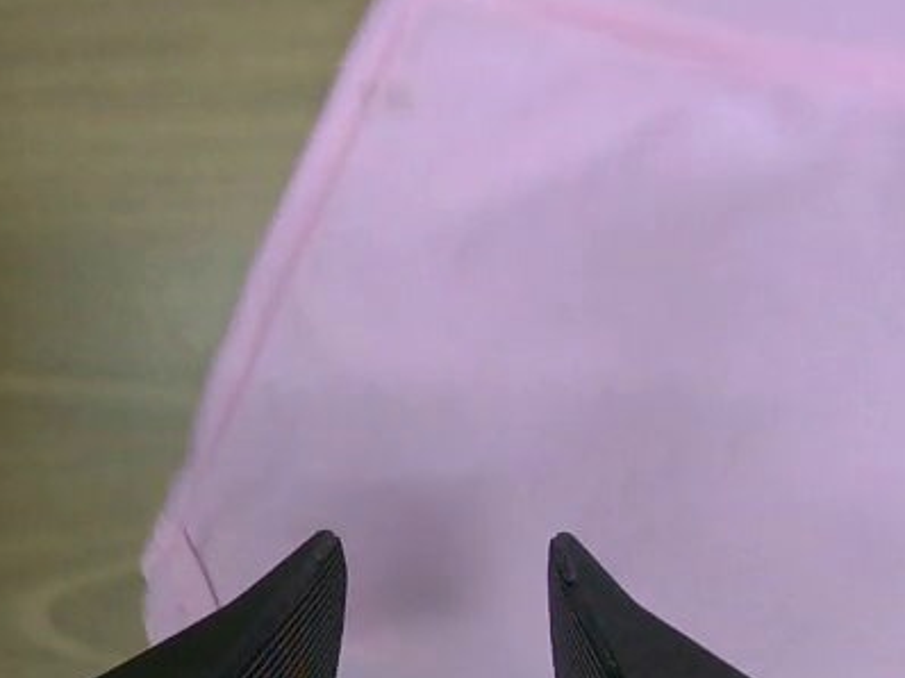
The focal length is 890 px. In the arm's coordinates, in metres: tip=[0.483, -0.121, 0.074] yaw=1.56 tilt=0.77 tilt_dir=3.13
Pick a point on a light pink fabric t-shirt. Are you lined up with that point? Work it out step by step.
Light pink fabric t-shirt: pixel (737, 230)
Going straight down, the gripper lands at: (451, 501)
Gap right in the image ≈ 0.061 m
Gap up in the image ≈ 0.059 m
Image right, in the arm's axes = (cos(yaw), sin(yaw)) = (cos(1.56), sin(1.56)) = (0.011, 1.000)
Image up, in the arm's axes = (-sin(yaw), cos(yaw)) = (-1.000, 0.011)
Move = gap right × image right + gap up × image up = 0.061 × (0.011, 1.000) + 0.059 × (-1.000, 0.011) = (-0.058, 0.062) m
New position = tip + move = (0.483, -0.121) + (-0.058, 0.062) = (0.425, -0.059) m
Length of the move = √((-0.058)² + 0.062²) = 0.085 m
Lined up (within 0.02 m)? 0.085 ≥ 0.02, so no
